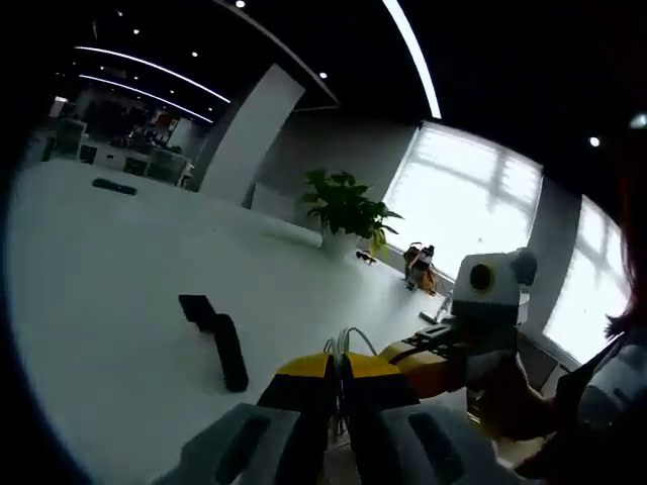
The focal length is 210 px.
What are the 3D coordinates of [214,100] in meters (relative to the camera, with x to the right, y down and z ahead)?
(-2.704, -3.547, 3.338)

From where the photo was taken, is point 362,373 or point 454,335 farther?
point 454,335

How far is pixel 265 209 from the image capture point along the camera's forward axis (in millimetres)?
1370

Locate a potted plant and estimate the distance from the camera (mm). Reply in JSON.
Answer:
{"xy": [344, 208], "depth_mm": 814}

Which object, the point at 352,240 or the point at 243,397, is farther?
the point at 352,240

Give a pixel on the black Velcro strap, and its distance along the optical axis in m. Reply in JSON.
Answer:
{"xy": [220, 342], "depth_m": 0.137}

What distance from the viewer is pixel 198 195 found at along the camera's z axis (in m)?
0.76

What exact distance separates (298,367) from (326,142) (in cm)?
328.9

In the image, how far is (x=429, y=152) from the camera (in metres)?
2.17

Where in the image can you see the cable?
(344, 342)

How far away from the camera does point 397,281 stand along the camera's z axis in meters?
1.07

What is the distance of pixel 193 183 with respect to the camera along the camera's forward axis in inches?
88.26

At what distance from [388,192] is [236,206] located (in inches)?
74.14

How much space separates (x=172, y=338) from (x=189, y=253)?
19.2 cm

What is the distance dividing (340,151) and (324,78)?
1137mm

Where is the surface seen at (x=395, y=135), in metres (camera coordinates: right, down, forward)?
(0.807, -1.550, 2.365)

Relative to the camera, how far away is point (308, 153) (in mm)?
3017

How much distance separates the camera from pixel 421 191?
219.4 cm

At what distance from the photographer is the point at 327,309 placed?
349mm

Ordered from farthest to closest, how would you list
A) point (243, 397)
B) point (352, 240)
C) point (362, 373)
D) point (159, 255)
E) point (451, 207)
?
point (451, 207)
point (352, 240)
point (159, 255)
point (243, 397)
point (362, 373)
